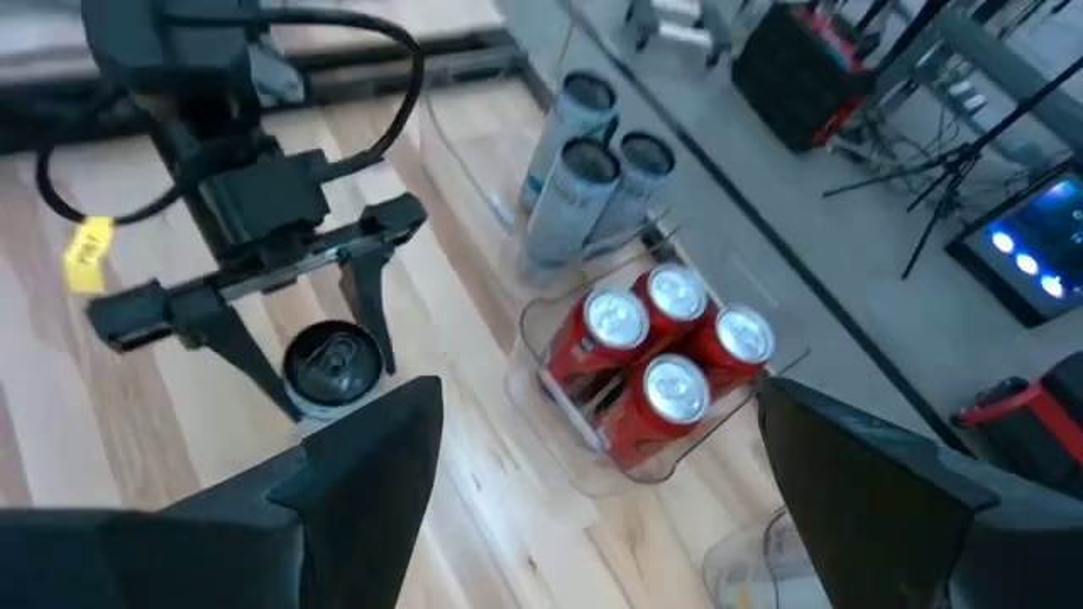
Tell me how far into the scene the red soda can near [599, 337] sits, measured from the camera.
Approximately 16.3 inches
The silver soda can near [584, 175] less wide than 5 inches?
Yes
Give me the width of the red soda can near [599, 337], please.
Approximately 2.3 inches
